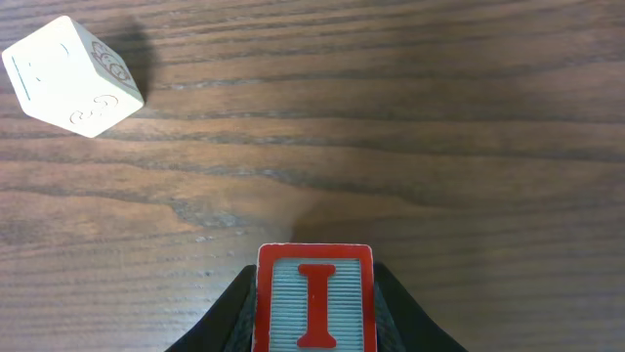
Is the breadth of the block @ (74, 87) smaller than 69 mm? Yep
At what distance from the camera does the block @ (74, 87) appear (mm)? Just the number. 113
